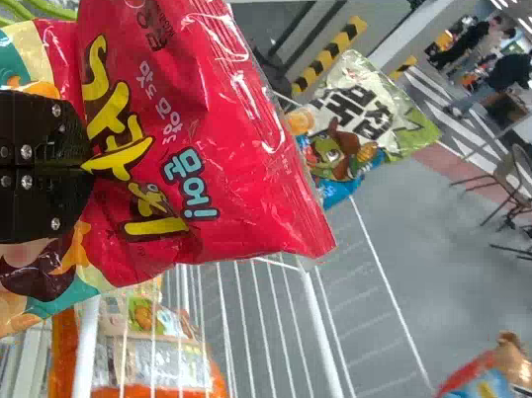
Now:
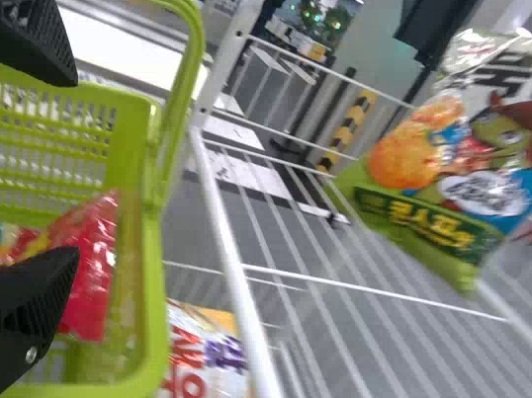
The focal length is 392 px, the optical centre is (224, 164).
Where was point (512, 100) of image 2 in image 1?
[342, 128]
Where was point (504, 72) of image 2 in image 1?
[348, 104]
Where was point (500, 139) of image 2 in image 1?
[327, 155]
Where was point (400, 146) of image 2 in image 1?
hidden
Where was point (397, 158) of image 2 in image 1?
hidden
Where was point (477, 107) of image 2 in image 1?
[321, 126]
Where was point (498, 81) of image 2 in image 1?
[342, 110]
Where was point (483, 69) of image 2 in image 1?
[337, 96]
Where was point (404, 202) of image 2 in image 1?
hidden
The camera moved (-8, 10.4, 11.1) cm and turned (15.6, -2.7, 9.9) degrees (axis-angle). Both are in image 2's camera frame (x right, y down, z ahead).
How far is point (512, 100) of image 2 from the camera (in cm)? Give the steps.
Same point in image 1: (342, 128)
Lens distortion: small
Without the rotation = (342, 128) rotated by (-15.6, 2.7, -9.9) degrees = (364, 213)
Disparity in x = 364 − 512 = -148 px
Pixels from centre = 364 − 224 = 140 px
Depth = (focal length × move right − pixels from centre × move ahead) / disparity = (392 × (-8) − 140 × 11.1) / (-148) = (-3136 − 1554) / (-148) = -4690 / (-148) = 31.7 cm
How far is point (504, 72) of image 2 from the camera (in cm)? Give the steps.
Same point in image 1: (348, 104)
Lens distortion: small
Without the rotation = (348, 104) rotated by (-15.6, 2.7, -9.9) degrees = (364, 189)
Disparity in x = 364 − 504 = -140 px
Pixels from centre = 364 − 224 = 140 px
Depth = (focal length × move right − pixels from centre × move ahead) / disparity = (392 × (-8) − 140 × 11.1) / (-140) = (-3136 − 1554) / (-140) = -4690 / (-140) = 33.5 cm
